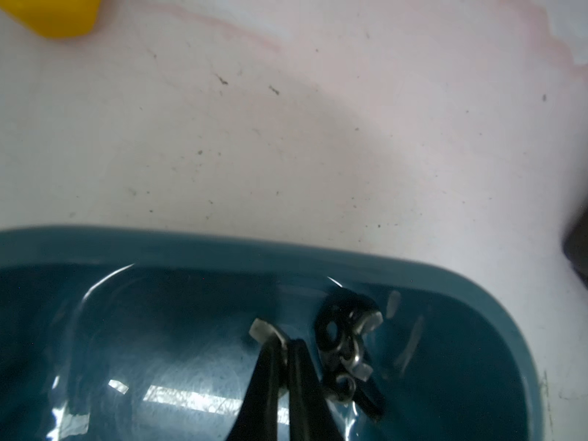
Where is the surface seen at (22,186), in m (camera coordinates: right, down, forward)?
(-0.101, -0.012, 0.087)

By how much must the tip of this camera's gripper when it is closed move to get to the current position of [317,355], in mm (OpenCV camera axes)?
(15, 11, 23)

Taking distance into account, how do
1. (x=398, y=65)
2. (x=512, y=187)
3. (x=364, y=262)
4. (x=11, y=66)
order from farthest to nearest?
(x=512, y=187), (x=398, y=65), (x=11, y=66), (x=364, y=262)

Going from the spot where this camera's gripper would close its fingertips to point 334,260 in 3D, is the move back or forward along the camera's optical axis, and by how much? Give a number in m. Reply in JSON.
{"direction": "back", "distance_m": 0.045}

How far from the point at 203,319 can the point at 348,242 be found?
0.075 meters

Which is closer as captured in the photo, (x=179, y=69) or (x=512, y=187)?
(x=179, y=69)

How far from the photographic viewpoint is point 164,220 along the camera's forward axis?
0.333 feet

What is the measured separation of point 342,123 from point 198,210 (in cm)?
7.7

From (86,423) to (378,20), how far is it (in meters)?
0.211

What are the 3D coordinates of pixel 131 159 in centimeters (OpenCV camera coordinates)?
(-6.5, -2.3, 9.6)

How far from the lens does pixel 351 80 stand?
4.71 inches

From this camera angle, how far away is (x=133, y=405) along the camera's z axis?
10.2cm

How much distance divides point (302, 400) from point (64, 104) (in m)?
0.125

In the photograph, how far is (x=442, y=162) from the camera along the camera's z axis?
0.137 metres

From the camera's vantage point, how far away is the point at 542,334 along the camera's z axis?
16.9cm

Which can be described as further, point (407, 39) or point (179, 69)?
point (407, 39)

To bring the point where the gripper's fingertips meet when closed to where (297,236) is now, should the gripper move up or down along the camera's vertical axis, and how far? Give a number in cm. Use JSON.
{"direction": "up", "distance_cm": 4.2}

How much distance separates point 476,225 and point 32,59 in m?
0.217

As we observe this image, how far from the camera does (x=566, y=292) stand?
17.2 centimetres

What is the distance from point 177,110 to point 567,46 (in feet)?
0.764

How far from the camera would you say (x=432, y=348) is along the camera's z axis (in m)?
0.095

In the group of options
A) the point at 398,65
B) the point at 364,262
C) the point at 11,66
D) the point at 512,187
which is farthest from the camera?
the point at 512,187

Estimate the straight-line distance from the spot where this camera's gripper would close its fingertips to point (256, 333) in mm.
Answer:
21

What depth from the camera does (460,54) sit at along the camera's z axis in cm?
13.6

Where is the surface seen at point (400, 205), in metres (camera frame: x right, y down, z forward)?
(0.055, -0.007, 0.132)

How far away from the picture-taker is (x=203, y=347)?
107 millimetres

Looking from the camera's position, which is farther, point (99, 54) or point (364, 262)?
point (99, 54)
